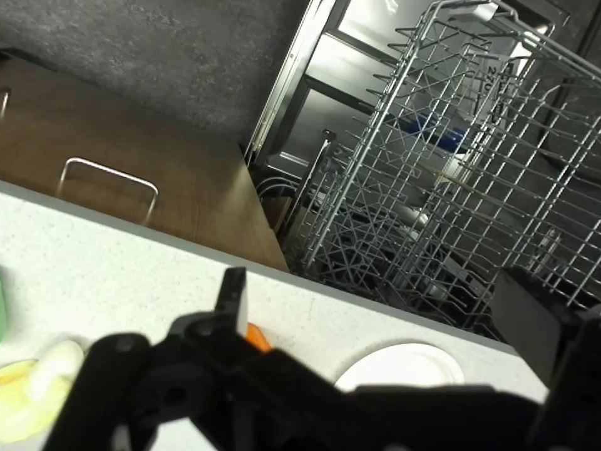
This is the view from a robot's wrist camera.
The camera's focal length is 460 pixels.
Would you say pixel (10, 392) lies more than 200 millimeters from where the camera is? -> Yes
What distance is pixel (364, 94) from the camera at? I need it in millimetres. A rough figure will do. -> 1137 millimeters
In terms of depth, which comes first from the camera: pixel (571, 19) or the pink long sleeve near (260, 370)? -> No pink long sleeve visible
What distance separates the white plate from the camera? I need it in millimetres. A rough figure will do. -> 565 millimeters
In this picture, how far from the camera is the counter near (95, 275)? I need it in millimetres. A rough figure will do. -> 444 millimeters
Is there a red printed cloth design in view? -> No
